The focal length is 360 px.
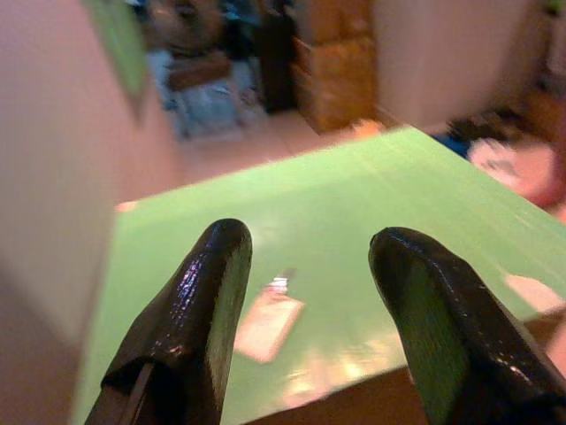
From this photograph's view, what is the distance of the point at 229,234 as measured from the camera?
89 millimetres

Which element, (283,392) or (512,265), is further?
(512,265)

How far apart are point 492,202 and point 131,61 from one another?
955mm

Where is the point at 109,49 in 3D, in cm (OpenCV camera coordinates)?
(-41.4, -38.5, 84.3)

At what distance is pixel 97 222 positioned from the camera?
0.544 m

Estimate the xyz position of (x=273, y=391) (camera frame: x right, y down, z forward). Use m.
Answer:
(-0.010, 0.165, 0.331)

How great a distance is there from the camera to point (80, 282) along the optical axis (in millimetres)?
448

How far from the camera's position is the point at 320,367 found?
34.4 cm

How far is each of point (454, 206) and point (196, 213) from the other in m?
0.394

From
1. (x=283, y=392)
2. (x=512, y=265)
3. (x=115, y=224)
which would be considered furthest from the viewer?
(x=115, y=224)

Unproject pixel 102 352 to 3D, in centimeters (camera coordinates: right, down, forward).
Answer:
(-20.2, 15.5, 39.6)

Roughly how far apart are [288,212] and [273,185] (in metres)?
0.094

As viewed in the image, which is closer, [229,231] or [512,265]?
[229,231]

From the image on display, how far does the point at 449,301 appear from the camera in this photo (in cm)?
6.6

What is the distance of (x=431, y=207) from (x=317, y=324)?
251 millimetres

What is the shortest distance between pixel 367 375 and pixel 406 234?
0.284 meters

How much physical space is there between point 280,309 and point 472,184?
355mm

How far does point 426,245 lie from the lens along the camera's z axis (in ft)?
0.267

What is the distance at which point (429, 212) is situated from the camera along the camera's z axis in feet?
1.652

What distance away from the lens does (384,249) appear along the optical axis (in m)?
0.097

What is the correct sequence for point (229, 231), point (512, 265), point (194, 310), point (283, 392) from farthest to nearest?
point (512, 265), point (283, 392), point (229, 231), point (194, 310)

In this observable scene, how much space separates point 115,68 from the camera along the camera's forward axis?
2.797ft

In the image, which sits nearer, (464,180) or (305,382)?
(305,382)
